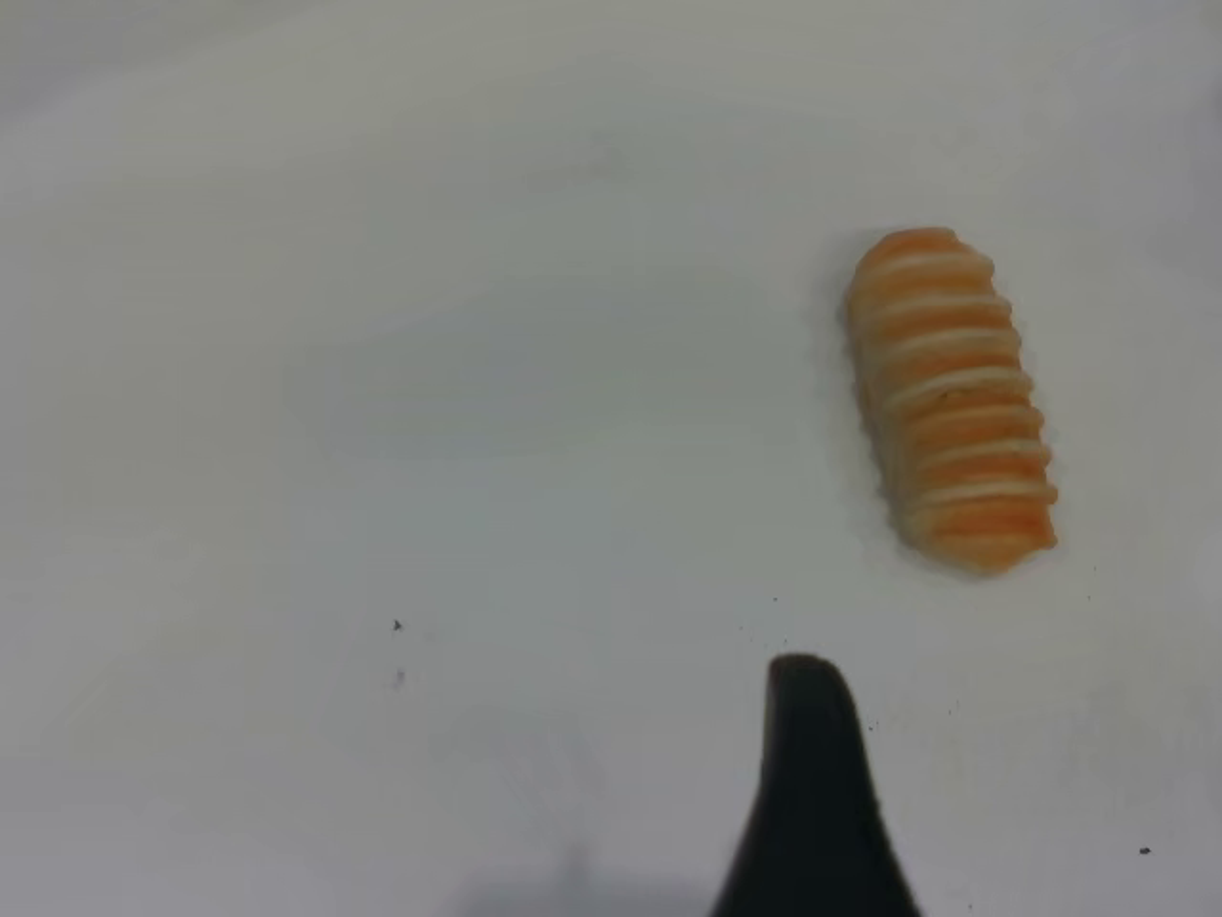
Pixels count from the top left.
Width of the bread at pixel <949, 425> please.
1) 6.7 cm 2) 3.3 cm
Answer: 1)
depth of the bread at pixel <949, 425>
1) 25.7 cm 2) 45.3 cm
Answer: 2)
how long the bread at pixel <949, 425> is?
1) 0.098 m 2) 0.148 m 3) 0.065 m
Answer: 2)
